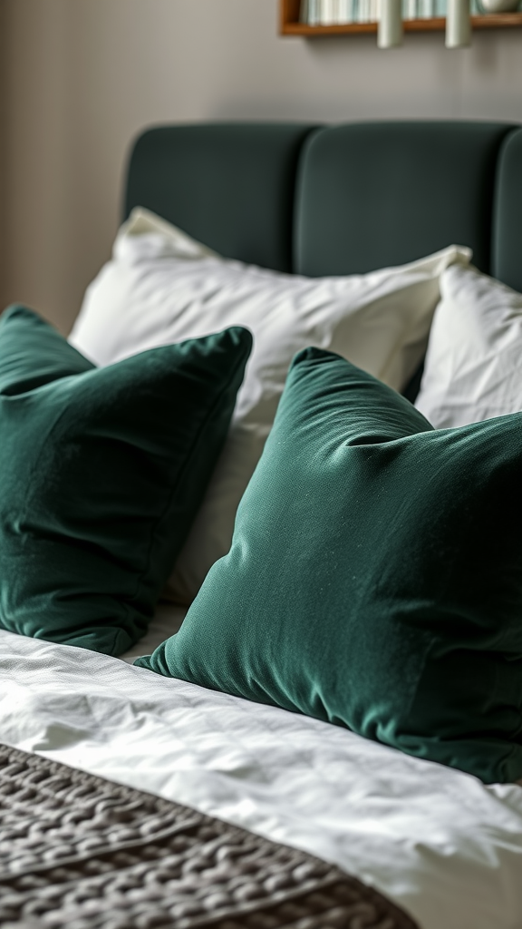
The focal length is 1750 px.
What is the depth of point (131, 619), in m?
2.77
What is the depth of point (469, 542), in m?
2.35
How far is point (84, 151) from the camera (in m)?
4.00
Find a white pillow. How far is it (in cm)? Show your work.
Pixel: (278, 324)
Endpoints: (98, 363), (432, 310)
Size in the image = √((432 − 98)² + (363 − 310)²) = 338 px
True size ≈ 59.0 cm
Depth = focal length × true size / size in the image = 1750 × 59.0 / 338 = 305.5 cm
